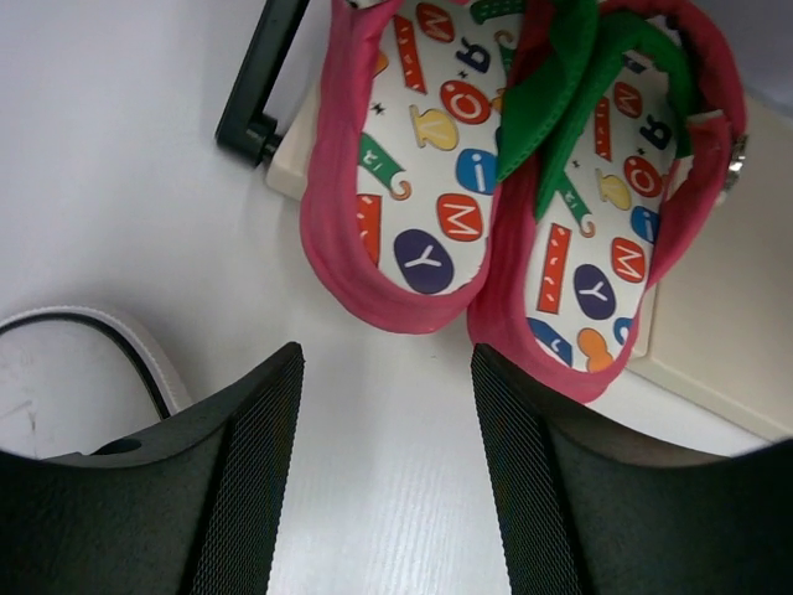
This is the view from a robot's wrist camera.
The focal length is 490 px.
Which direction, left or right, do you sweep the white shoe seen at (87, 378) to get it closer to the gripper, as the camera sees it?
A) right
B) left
A) right
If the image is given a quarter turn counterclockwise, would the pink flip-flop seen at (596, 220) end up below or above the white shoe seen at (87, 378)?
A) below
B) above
B) above
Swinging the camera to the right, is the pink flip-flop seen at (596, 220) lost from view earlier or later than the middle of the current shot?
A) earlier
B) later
B) later
